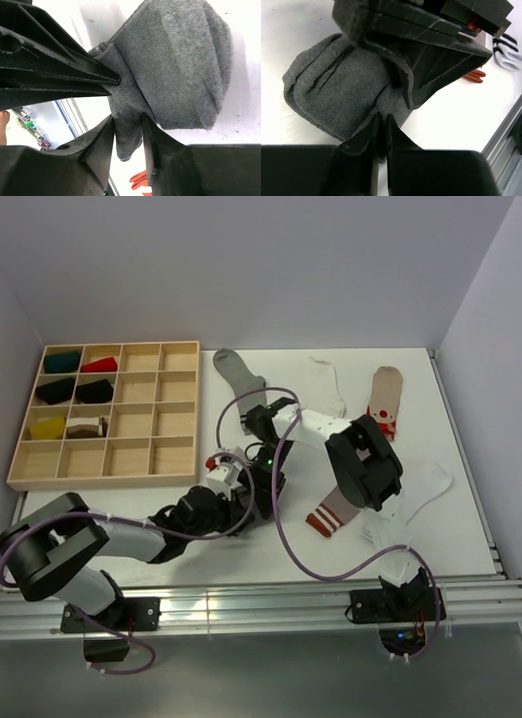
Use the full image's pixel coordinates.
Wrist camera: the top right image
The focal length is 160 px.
Q1. Is the distance from the camera to the spot at pixel x=503, y=50 smaller than the distance from the camera to the spot at pixel x=353, y=59? Write 1 for yes and 0 for no.
A1. 0

Q2. Please give distance of the spot at pixel x=330, y=63 from the dark sock at pixel x=330, y=93. Roughly is fine. Reply in plain English.
A2. They're about 27 mm apart.

Q3. How far off is the spot at pixel x=503, y=50 from the spot at pixel x=352, y=81? Roughly is fine. Reply in plain English.
A3. Just about 285 mm.

Q4. how far away is the spot at pixel x=352, y=81 from the camera in this shot
Roughly is fine. Reply in plain English.
A4. Somewhere near 153 mm.

Q5. How far back from the lens is the spot at pixel x=281, y=22? Roughly is fine. Reply in plain English.
A5. Around 136 mm.

Q6. What's the depth to the dark sock at pixel x=330, y=93? Roughly is fine. Reply in plain English.
A6. Roughly 143 mm from the viewpoint.

Q7. what is distance of the spot at pixel x=330, y=63 to the camera
Roughly is fine. Reply in plain English.
A7. 135 mm, roughly.

Q8. How much distance separates the camera from the spot at pixel x=330, y=133? Roughly is fine. Reply in plain English.
A8. It's roughly 143 mm from the lens.

